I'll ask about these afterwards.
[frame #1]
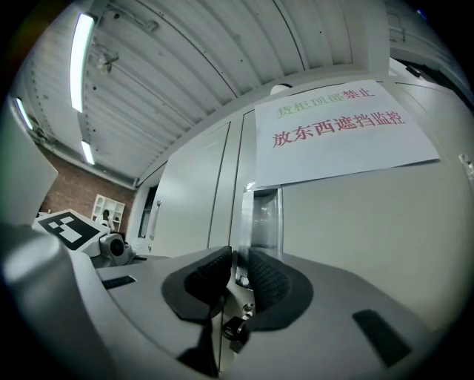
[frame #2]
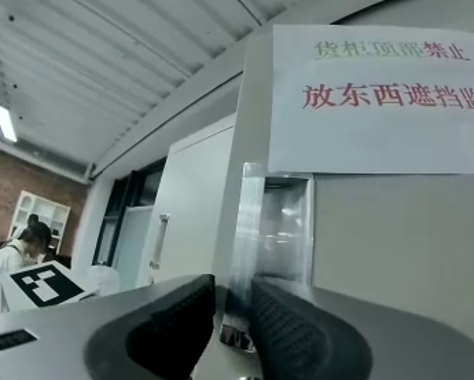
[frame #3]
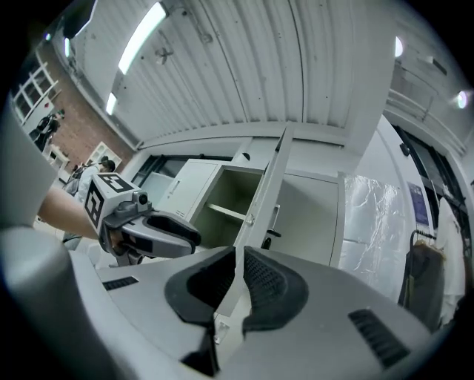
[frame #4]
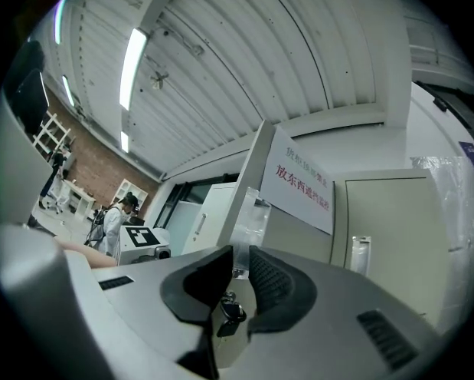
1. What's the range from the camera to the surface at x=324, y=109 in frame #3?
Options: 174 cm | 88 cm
88 cm
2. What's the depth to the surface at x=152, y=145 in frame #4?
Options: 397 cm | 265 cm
265 cm
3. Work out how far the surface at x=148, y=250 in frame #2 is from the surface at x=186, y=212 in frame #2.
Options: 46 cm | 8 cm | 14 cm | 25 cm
14 cm
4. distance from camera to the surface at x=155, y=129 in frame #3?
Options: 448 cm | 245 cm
245 cm
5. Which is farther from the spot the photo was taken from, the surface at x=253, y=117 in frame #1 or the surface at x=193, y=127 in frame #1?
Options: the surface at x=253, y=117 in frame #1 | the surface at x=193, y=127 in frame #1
the surface at x=193, y=127 in frame #1
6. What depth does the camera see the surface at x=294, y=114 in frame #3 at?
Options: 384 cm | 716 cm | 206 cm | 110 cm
110 cm
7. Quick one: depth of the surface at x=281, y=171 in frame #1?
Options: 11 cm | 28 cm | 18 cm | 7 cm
11 cm
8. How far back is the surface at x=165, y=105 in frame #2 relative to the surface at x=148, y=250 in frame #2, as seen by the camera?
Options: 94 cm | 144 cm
144 cm
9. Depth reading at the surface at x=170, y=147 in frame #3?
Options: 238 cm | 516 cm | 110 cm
238 cm
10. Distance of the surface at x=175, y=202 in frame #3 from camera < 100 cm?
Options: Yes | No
Yes
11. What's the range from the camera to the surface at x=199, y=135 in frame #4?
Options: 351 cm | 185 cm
185 cm
